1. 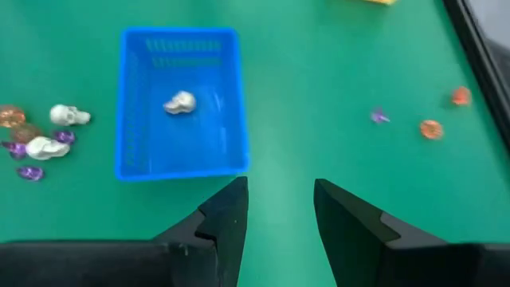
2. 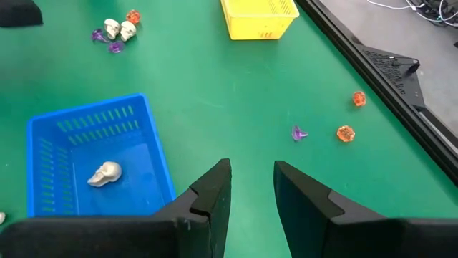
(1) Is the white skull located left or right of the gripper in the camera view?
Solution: Left
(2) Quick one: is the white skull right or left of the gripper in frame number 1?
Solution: Left
